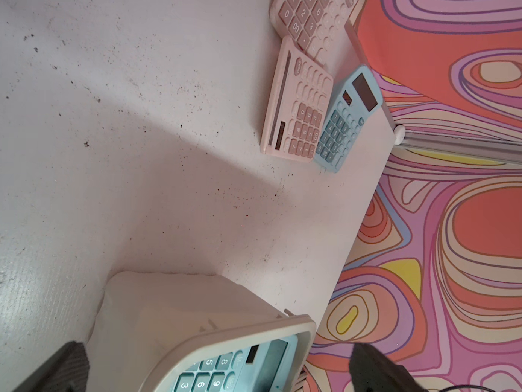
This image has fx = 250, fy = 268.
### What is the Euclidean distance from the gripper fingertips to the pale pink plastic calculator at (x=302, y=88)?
321 mm.

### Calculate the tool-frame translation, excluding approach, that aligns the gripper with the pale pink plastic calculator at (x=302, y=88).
Right by 91 mm, up by 78 mm.

